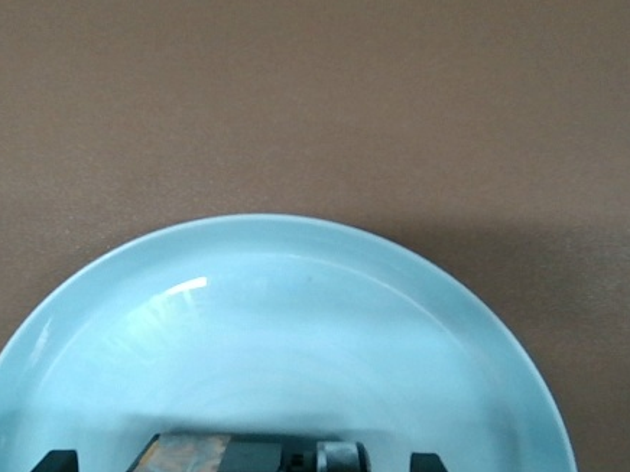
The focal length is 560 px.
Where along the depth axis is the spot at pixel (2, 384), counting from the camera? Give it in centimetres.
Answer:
I'd say 16.0 cm.
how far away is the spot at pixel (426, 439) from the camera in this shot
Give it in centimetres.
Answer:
Its depth is about 17.1 cm.
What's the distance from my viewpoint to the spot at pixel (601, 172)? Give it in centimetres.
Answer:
Maybe 18.2 cm.
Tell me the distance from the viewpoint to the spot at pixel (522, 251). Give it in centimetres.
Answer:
Estimated at 18.1 cm.
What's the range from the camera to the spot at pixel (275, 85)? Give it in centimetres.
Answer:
Depth: 18.2 cm.
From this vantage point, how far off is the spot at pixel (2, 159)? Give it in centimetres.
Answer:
Its depth is about 17.9 cm.
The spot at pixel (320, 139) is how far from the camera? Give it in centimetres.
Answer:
About 18.1 cm from the camera.
